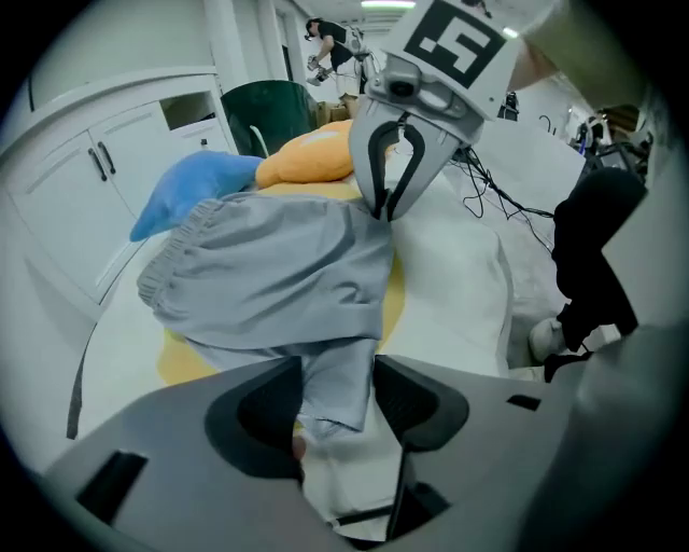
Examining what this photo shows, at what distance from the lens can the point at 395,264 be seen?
16.7 cm

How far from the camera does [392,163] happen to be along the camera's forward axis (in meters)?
0.284

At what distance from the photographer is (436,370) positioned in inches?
2.98

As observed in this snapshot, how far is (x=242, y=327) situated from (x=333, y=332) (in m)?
0.075

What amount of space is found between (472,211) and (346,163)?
0.229 m

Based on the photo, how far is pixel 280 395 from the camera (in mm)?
80

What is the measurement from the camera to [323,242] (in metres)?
0.143

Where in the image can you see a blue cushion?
[187, 189]

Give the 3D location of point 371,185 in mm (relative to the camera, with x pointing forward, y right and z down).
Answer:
(141, 29, -87)

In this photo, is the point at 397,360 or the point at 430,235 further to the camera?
the point at 430,235

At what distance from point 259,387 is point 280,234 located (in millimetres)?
126

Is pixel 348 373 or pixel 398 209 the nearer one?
pixel 348 373

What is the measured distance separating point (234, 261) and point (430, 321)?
7.52 inches

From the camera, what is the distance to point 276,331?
4.69 inches

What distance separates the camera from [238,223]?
0.147 metres

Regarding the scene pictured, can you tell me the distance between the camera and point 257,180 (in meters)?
0.295

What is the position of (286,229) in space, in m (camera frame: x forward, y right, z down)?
(0.148, -0.052, -0.046)

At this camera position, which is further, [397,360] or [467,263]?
[467,263]
